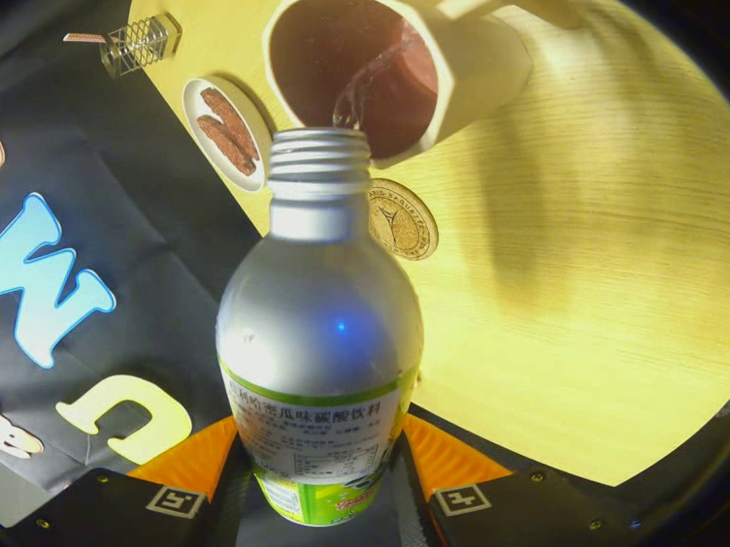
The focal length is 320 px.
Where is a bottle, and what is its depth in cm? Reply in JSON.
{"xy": [318, 313], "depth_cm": 7.5}
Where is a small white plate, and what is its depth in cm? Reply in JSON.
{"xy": [249, 182], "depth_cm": 44.8}
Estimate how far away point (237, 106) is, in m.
0.297
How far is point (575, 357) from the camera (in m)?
0.232
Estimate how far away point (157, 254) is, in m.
0.616
